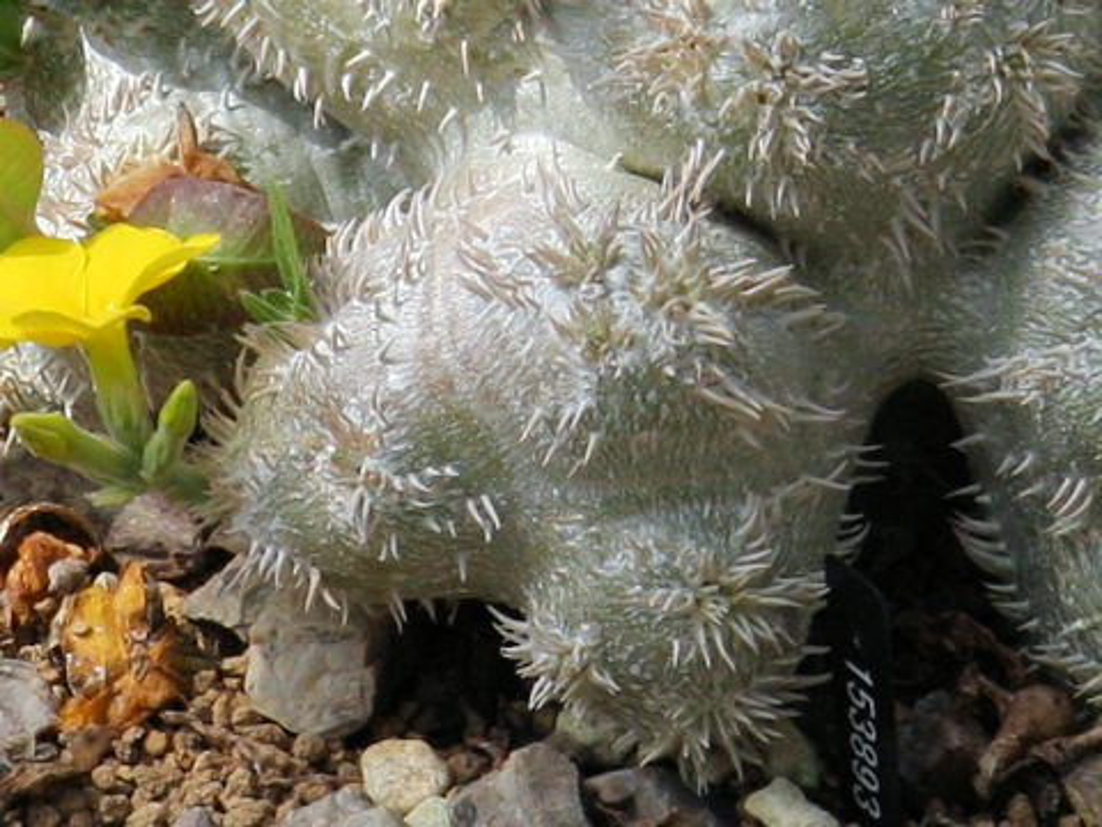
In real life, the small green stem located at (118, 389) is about 2 centimetres long.
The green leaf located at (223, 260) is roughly 3 centimetres across.
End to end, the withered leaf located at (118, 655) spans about 3 centimetres.
